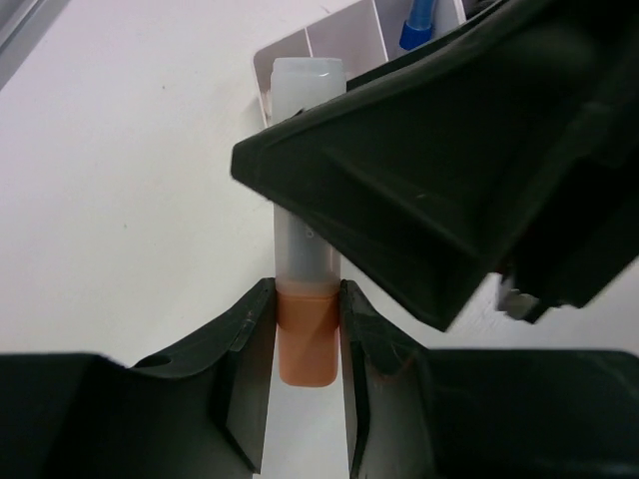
further back: the spot at pixel 510,184 or the spot at pixel 611,341: The spot at pixel 611,341
farther of the spot at pixel 615,77 and the spot at pixel 152,131: The spot at pixel 152,131
depth of the spot at pixel 109,158: 15.1 inches
closest to lens, the spot at pixel 515,85 or the spot at pixel 14,175: The spot at pixel 515,85
Distance (the spot at pixel 14,175, the spot at pixel 615,77): 18.8 inches
estimated 3D distance, the spot at pixel 109,158 to the spot at pixel 510,184: 15.6 inches
